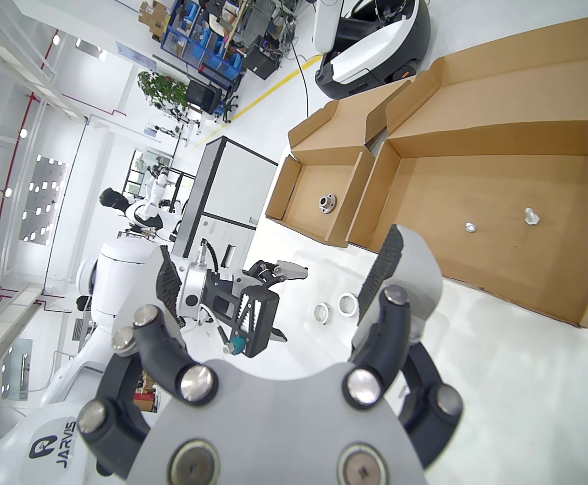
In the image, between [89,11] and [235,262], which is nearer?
[235,262]

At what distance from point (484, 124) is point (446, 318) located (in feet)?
0.936

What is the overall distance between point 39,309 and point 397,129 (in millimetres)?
7342

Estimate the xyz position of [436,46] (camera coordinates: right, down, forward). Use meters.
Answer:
(0.936, -1.155, 1.208)

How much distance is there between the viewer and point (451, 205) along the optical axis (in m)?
0.351

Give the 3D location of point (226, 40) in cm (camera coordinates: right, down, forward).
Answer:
(-85.7, -304.5, 326.0)

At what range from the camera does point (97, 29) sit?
10.760ft

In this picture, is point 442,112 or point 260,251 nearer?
point 442,112

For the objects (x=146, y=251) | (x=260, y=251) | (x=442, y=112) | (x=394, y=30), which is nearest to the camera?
(x=146, y=251)

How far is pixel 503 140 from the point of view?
28.0 cm

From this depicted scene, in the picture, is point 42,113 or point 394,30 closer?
point 394,30

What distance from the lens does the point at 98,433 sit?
53mm

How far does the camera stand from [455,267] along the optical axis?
32.6 centimetres

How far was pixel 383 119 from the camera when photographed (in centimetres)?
45.6

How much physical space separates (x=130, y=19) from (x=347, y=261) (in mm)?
5572

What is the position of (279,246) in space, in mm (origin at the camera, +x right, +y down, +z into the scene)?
(-12, 34, 734)

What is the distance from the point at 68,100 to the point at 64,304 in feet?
15.163

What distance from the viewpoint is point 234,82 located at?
430.9cm

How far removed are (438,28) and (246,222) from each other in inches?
65.89

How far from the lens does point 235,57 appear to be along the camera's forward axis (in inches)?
160.61

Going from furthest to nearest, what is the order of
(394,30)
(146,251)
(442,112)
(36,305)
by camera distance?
(36,305) → (394,30) → (442,112) → (146,251)

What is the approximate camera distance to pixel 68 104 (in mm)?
4251

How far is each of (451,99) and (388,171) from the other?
6.73 inches
